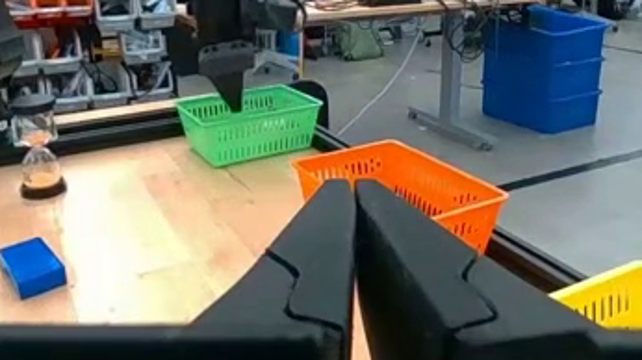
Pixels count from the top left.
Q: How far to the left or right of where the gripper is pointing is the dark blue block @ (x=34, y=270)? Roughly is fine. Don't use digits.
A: twenty-one centimetres to the left
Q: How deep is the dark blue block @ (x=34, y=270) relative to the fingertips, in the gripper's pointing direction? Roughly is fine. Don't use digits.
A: twenty-eight centimetres
